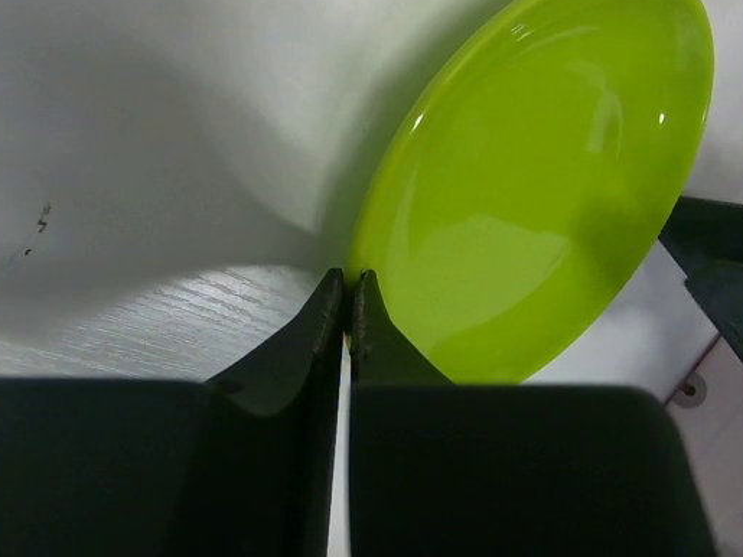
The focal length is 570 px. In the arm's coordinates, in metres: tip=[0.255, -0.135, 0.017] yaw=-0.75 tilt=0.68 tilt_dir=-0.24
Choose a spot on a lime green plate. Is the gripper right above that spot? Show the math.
Lime green plate: at (546, 168)
Going straight down, the gripper lands at: (327, 258)
Error right in the image ~ 0.081 m
Error up in the image ~ 0.007 m
Image right, in the arm's axes = (cos(yaw), sin(yaw)) = (cos(-0.75), sin(-0.75)) = (0.732, -0.682)
Image up, in the arm's axes = (-sin(yaw), cos(yaw)) = (0.682, 0.732)
Move = error right * image right + error up * image up = 0.081 * (0.732, -0.682) + 0.007 * (0.682, 0.732) = (0.064, -0.050) m
New position = tip + move = (0.255, -0.135) + (0.064, -0.050) = (0.319, -0.185) m
Length of the move = sqrt(0.064**2 + (-0.050)**2) = 0.081 m
Lined up (within 0.02 m)? 0.081 >= 0.02, so no
